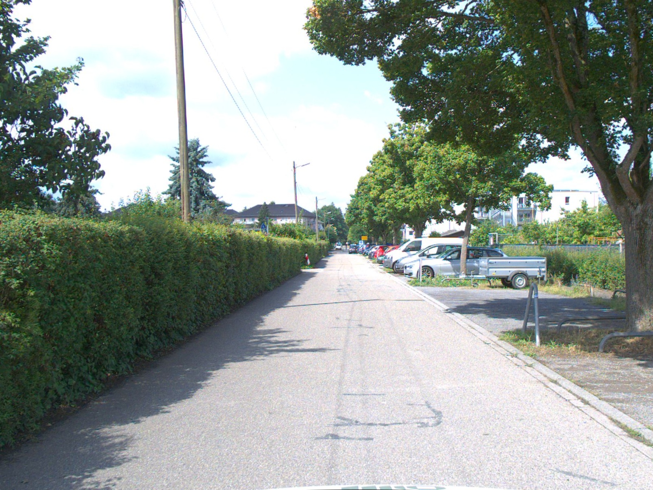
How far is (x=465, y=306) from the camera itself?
16.2 meters

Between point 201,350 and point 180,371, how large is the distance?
1.42 meters

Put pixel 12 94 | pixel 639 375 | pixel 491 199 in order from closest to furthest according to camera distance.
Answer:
1. pixel 12 94
2. pixel 639 375
3. pixel 491 199

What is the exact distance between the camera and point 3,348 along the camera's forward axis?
4.78 meters

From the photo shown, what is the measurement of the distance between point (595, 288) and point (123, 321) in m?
16.6

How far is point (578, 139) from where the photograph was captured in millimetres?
10141

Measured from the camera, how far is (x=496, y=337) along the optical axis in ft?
34.9

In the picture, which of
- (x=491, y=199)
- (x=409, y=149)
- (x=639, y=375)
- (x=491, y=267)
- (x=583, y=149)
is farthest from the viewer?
(x=409, y=149)

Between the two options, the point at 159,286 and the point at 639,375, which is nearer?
the point at 639,375

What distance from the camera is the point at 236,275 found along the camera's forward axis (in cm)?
1460

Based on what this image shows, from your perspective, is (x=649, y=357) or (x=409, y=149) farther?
(x=409, y=149)

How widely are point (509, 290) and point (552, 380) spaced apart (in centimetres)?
1498

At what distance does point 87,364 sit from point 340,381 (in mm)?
2636

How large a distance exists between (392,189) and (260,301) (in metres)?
22.5

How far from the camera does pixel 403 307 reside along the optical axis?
15.8 meters

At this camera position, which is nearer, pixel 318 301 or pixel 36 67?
pixel 36 67

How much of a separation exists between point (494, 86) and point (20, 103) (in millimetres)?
8369

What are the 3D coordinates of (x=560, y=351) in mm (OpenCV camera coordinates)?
(3327, 1442, 9236)

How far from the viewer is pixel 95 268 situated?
6407mm

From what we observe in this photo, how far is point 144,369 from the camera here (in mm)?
8010

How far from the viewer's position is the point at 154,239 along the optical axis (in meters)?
8.48

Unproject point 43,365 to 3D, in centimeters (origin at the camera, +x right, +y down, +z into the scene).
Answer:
(-229, 93, 548)

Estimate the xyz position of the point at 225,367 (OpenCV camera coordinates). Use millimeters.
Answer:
(-1220, 1415, 8055)
